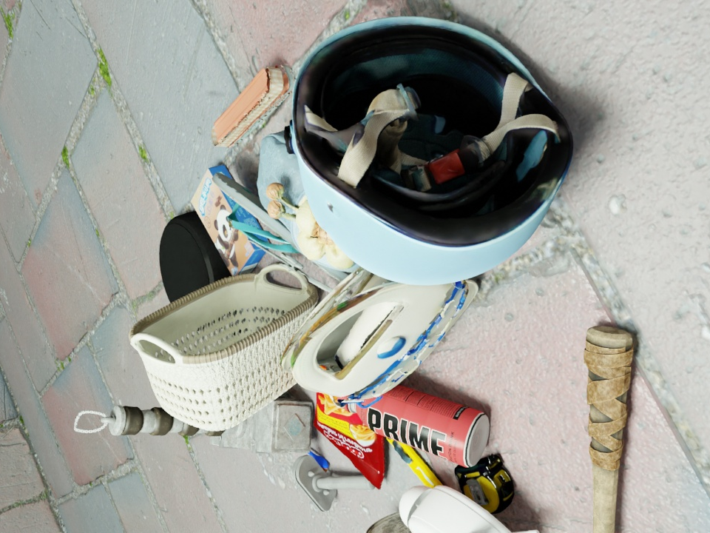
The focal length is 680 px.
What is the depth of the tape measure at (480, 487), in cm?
75.8
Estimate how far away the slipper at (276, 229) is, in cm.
89.1
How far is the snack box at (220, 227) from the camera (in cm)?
102.4
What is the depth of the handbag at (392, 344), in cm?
69.4
